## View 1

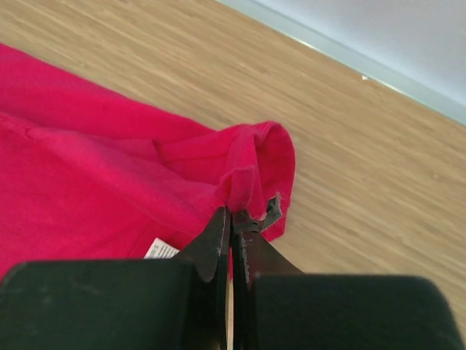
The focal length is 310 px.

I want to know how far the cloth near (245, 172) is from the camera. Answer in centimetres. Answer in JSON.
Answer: {"estimate_cm": 13.3}
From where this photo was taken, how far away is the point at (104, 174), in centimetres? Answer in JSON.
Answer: {"estimate_cm": 23.8}
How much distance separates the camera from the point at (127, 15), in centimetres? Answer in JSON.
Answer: {"estimate_cm": 32.5}
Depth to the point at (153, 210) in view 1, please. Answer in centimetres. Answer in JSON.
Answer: {"estimate_cm": 23.1}
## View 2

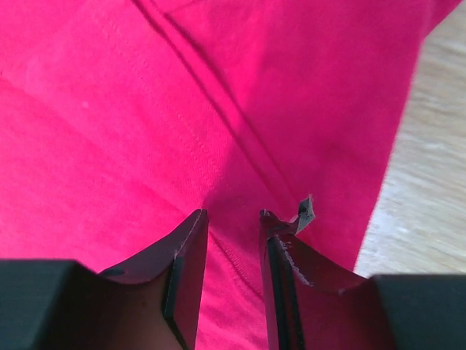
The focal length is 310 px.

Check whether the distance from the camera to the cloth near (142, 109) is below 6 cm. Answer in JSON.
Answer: {"estimate": false}
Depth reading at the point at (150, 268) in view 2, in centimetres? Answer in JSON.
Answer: {"estimate_cm": 7.7}
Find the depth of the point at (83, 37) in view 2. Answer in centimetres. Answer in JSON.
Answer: {"estimate_cm": 15.2}
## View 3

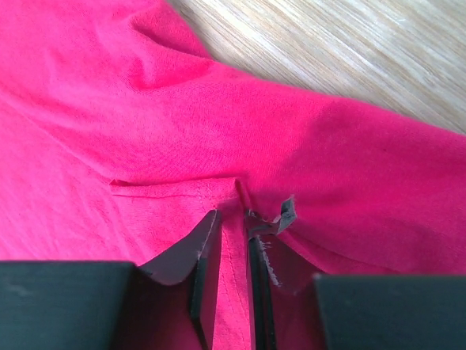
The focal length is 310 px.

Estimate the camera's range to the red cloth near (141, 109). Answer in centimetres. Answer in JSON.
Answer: {"estimate_cm": 16.0}
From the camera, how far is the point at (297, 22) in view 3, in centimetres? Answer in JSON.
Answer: {"estimate_cm": 13.5}
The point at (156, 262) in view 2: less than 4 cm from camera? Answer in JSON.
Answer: {"estimate": false}
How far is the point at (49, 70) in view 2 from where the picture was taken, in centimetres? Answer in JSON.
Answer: {"estimate_cm": 16.0}
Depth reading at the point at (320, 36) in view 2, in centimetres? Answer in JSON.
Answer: {"estimate_cm": 13.4}
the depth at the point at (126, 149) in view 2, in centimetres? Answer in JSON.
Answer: {"estimate_cm": 16.5}
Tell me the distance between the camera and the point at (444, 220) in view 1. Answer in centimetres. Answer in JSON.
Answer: {"estimate_cm": 28.3}
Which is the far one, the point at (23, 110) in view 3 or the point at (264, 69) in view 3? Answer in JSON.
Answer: {"estimate": "point at (23, 110) in view 3"}
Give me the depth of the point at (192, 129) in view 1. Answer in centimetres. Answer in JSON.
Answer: {"estimate_cm": 27.7}
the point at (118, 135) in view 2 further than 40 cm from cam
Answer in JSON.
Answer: {"estimate": false}
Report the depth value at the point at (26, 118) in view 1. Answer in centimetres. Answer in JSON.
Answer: {"estimate_cm": 27.6}
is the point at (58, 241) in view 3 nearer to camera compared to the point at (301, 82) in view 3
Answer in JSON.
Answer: {"estimate": false}
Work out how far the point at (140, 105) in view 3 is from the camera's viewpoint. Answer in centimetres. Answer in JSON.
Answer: {"estimate_cm": 15.8}
